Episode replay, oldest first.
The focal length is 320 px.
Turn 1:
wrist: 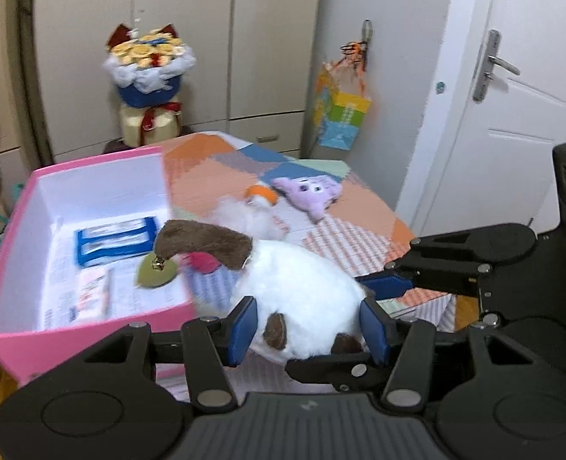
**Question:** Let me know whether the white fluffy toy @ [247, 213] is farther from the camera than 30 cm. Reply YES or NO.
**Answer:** YES

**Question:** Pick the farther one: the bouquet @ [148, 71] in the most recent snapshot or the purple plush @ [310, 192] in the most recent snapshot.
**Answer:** bouquet

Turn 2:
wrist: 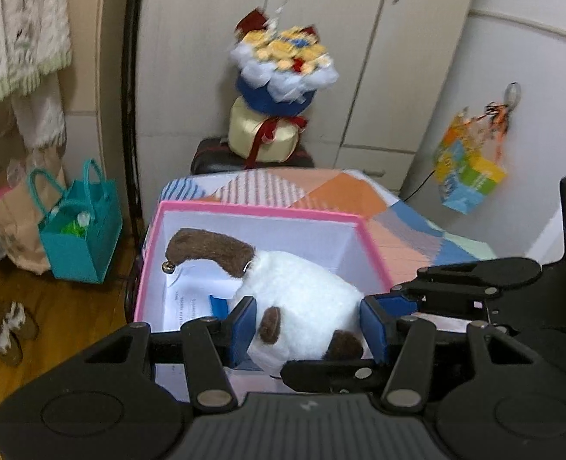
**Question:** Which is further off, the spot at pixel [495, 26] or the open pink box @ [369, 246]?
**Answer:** spot at pixel [495, 26]

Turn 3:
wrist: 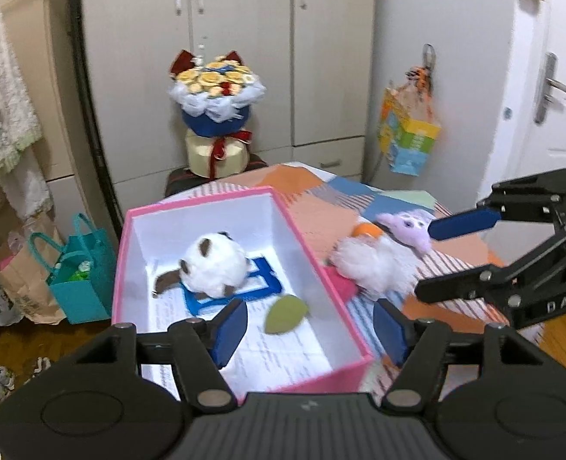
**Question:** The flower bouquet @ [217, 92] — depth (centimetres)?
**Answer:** 77.0

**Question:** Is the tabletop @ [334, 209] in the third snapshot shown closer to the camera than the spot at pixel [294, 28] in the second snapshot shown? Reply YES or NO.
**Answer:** YES

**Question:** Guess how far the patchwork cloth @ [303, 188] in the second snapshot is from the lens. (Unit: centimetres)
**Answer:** 55.7

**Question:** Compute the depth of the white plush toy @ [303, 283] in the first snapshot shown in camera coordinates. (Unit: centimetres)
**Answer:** 15.5

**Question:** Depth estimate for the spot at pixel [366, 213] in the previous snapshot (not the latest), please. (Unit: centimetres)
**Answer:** 50.1

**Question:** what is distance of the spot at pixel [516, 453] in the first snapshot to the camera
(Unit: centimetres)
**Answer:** 3.5

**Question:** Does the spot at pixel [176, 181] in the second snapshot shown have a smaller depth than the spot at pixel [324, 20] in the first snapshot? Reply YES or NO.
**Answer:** YES

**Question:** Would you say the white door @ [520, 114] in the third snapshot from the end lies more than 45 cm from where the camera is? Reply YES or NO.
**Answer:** YES

